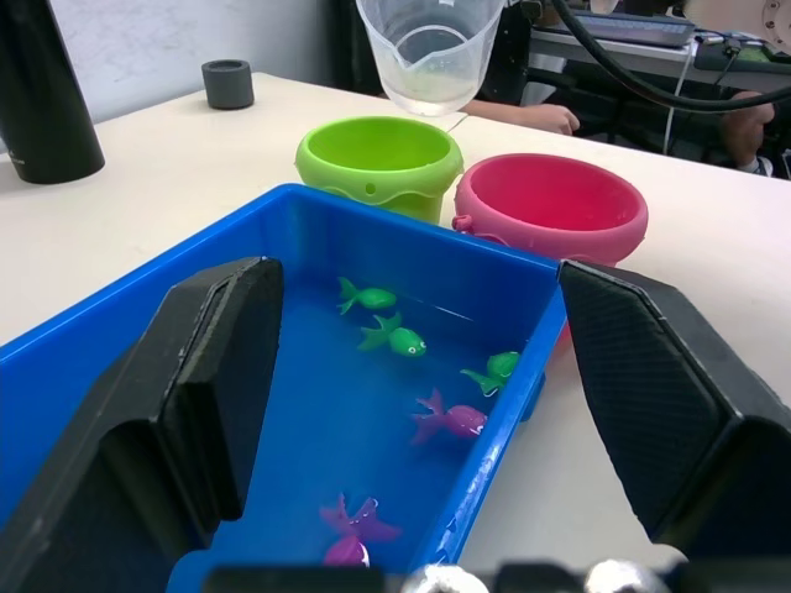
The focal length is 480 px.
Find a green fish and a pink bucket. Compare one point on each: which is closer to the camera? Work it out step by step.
Green fish: at (404, 342), depth ≈ 29.8 cm
Pink bucket: at (553, 206), depth ≈ 35.2 cm
Comparison: 29.8 < 35.2
Answer: green fish
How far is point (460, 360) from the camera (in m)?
0.290
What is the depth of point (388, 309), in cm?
32.2
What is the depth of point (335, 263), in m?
0.332
